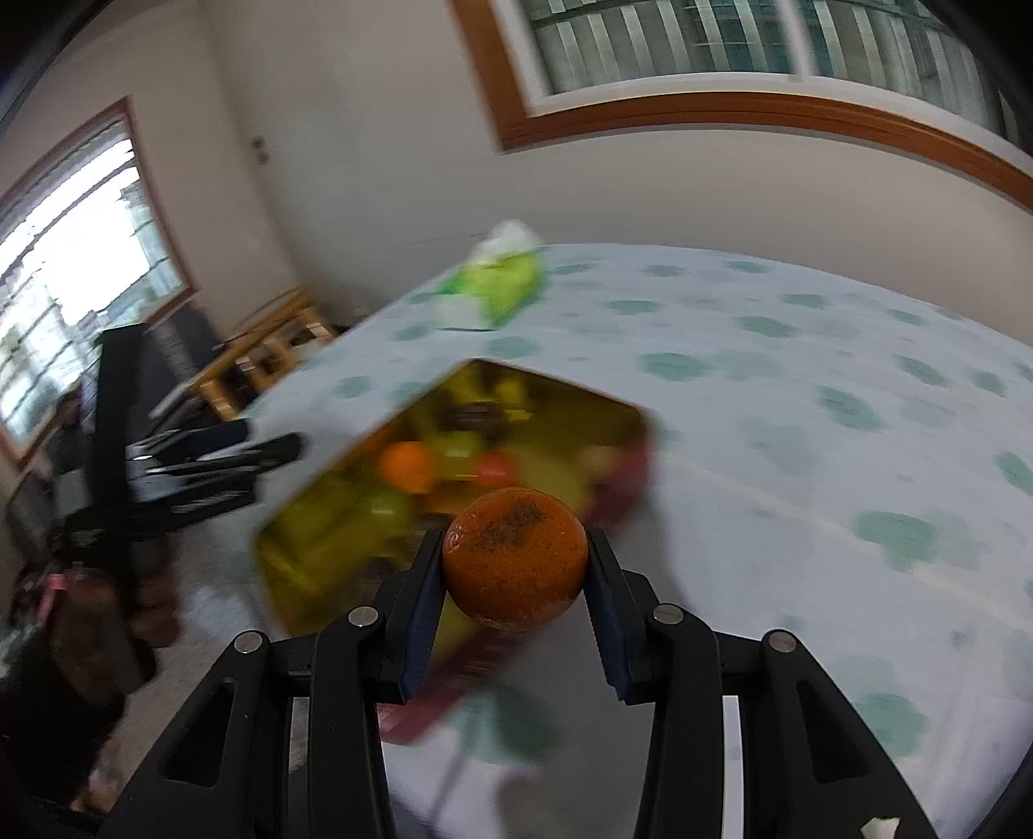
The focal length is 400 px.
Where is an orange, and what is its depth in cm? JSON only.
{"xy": [514, 554], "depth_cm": 9.6}
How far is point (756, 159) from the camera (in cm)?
49.3
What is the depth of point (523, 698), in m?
0.167
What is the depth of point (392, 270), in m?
1.528
